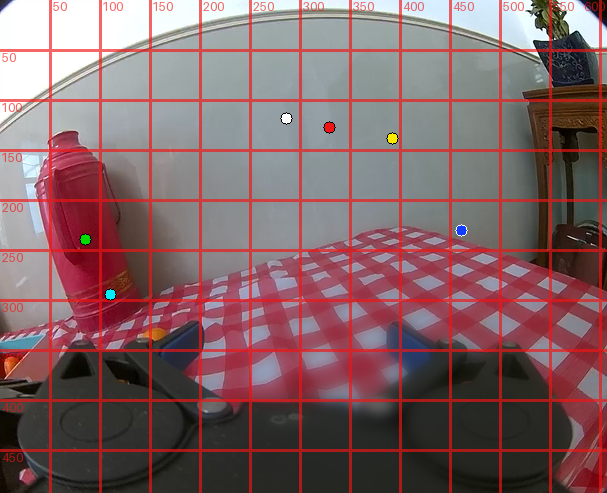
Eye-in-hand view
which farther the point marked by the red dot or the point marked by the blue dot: The point marked by the blue dot.
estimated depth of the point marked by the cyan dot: 403 mm.
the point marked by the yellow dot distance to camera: 580 mm.
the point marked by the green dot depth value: 367 mm.
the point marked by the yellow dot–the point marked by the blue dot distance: 314 mm.
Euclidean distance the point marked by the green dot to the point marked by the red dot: 512 mm.
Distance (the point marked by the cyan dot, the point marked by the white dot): 475 mm.
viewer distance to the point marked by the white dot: 528 mm.
